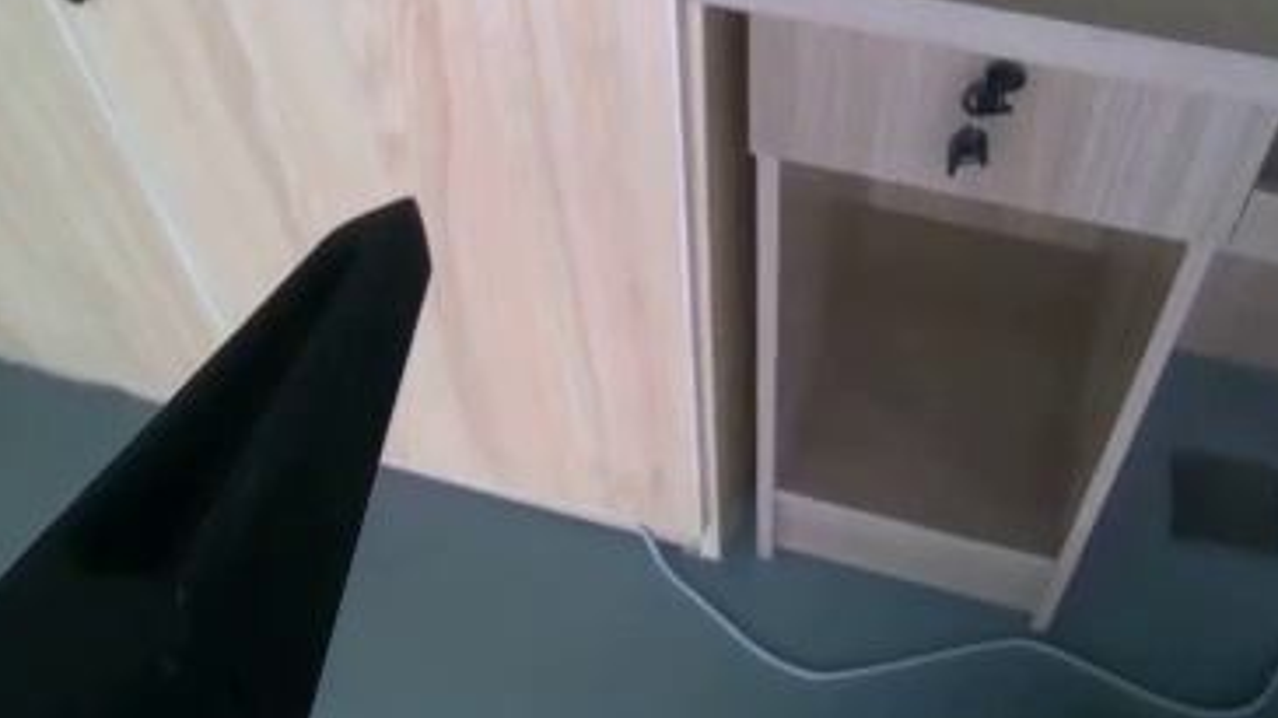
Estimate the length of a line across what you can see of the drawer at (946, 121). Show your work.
Actual size ≈ 28.7 cm
Endpoints: (750, 84), (1253, 179)
Apparent size = √((1253 − 750)² + (179 − 84)²) = 512 px
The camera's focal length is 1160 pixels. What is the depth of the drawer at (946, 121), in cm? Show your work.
Depth = focal length × actual size ÷ apparent size = 1160 × 28.7 ÷ 512 = 65.0 cm
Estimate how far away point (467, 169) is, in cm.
77.3
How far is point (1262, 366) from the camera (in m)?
1.263
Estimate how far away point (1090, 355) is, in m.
1.054
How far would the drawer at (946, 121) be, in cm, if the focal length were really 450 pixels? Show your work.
Depth = focal length × actual size ÷ apparent size = 450 × 28.7 ÷ 512 = 25.2 cm
